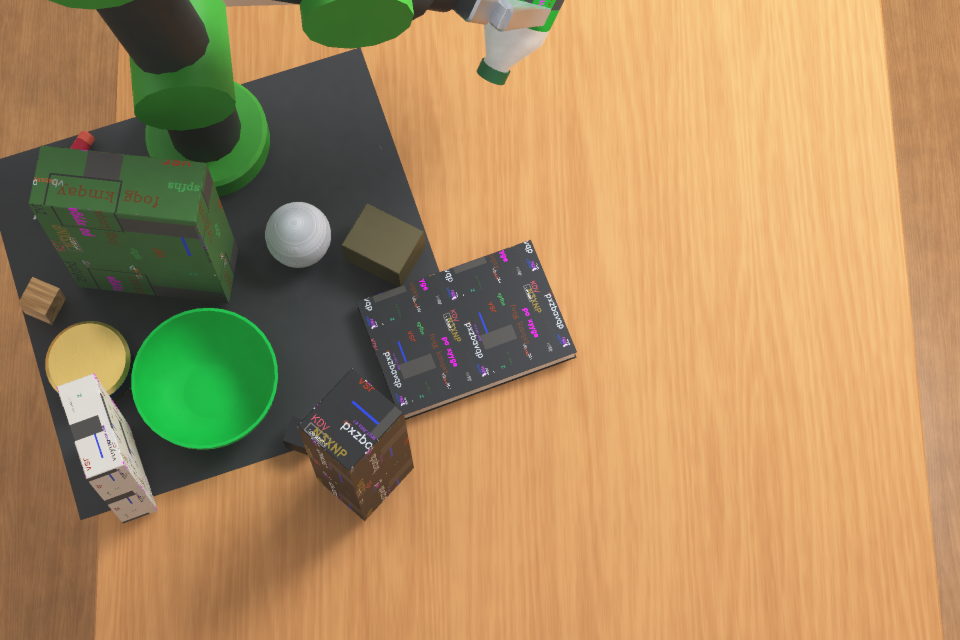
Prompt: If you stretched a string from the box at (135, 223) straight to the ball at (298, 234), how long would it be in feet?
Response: 0.7 ft

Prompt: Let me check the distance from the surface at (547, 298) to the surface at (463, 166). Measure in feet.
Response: 0.6 ft

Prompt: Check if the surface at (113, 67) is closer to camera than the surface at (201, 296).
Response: nope

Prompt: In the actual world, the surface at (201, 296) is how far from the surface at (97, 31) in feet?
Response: 3.6 ft

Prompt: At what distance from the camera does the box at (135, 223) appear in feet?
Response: 6.0 ft

